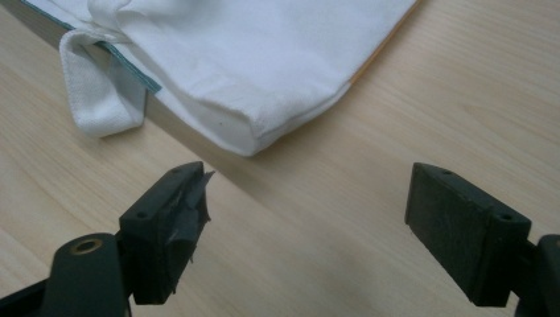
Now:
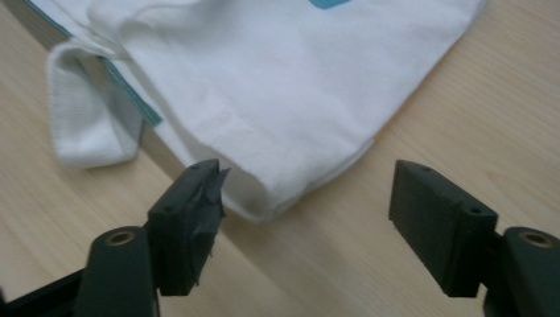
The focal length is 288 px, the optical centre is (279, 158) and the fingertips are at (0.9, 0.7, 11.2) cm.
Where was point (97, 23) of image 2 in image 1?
[96, 13]
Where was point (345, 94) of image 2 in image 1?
[321, 48]
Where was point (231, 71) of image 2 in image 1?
[219, 45]
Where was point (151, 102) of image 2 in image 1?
[150, 74]
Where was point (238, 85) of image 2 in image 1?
[226, 55]
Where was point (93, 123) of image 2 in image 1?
[103, 96]
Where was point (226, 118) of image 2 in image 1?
[216, 78]
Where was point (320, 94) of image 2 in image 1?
[299, 52]
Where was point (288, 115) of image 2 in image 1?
[272, 72]
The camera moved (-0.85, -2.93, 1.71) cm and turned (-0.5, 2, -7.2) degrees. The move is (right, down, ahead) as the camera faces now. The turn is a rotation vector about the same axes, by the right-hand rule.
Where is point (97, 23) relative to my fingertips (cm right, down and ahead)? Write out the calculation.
Match in image 1: (96, 13)
Lens distortion: small
Corrected for the turn = (96, 13) rotated by (0.5, -2, 7.2) degrees = (101, -16)
Shift in y = -16 - 23 = -39 px
Pixels from centre = -16 - 158 = -174 px
Depth = (focal length · move down - pixels from centre · move ahead) / shift = (288 · (-2.93) - (-174) · 1.71) / (-39) = (-843.84 - (-297.54)) / (-39) = -546.3 / (-39) = 14.0 cm
Right of the camera ≈ -9.0 cm
Down from the camera ≈ -6.6 cm
From the fingertips = (right, down, depth) - fingertips = (-9.0, -6.6, 14.0) - (0.9, 0.7, 11.2) = (-9.9, -7.3, 2.8) cm
Would closing now pinch that exact spot? no
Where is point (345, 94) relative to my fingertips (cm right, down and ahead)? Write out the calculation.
Match in image 1: (321, 48)
Lens distortion: small
Corrected for the turn = (321, 48) rotated by (0.5, -2, 7.2) degrees = (324, 51)
Shift in y = 51 - 94 = -43 px
Pixels from centre = 51 - 158 = -107 px
Depth = (focal length · move down - pixels from centre · move ahead) / shift = (288 · (-2.93) - (-107) · 1.71) / (-43) = (-843.84 - (-182.97)) / (-43) = -660.87 / (-43) = 15.4 cm
Right of the camera = (x - centre x) · depth / focal length = (345 - 279) · 15.4 / 288 = 3.5 cm
Down from the camera = (y - centre y) · depth / focal length = (94 - 158) · 15.4 / 288 = -3.4 cm
From the fingertips = (right, down, depth) - fingertips = (3.5, -3.4, 15.4) - (0.9, 0.7, 11.2) = (2.6, -4.1, 4.2) cm
Would closing now pinch that exact spot? no
